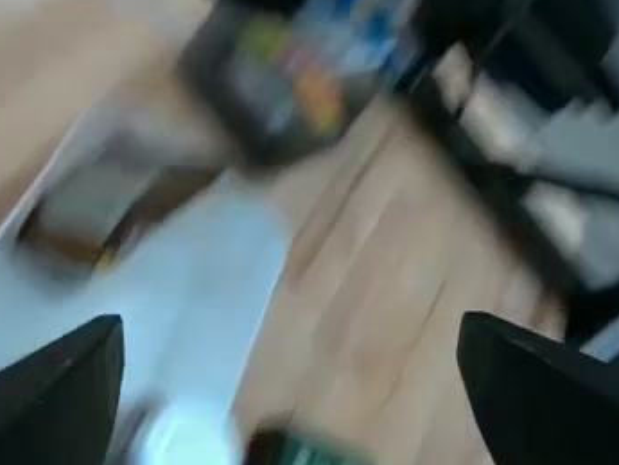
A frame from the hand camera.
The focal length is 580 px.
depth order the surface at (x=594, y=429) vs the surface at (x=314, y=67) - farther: The surface at (x=314, y=67).
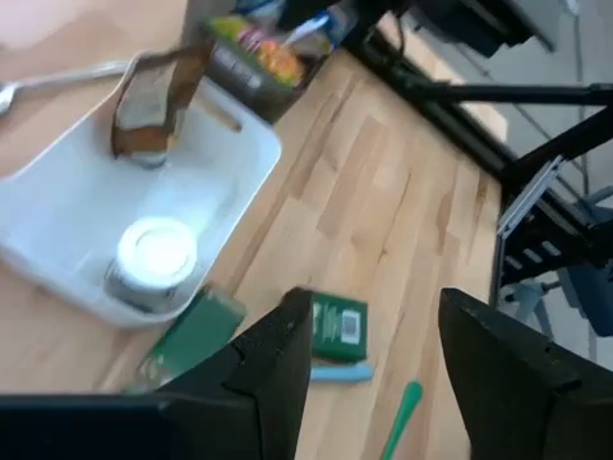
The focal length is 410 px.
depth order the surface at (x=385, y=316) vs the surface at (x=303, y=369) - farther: The surface at (x=385, y=316).
